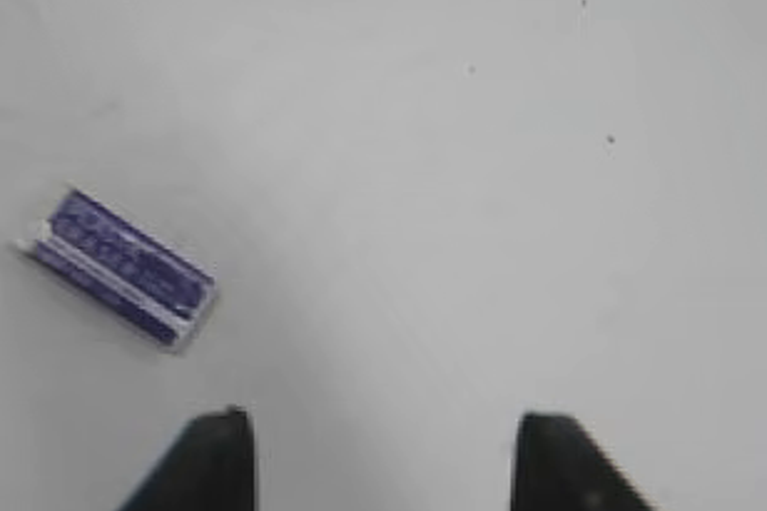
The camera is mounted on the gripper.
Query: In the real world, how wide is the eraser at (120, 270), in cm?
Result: Maybe 2.0 centimeters.
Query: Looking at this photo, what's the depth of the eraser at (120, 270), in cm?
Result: 29.5 centimeters from the camera.
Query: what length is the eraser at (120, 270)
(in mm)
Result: I'd put the eraser at (120, 270) at 44 millimeters.
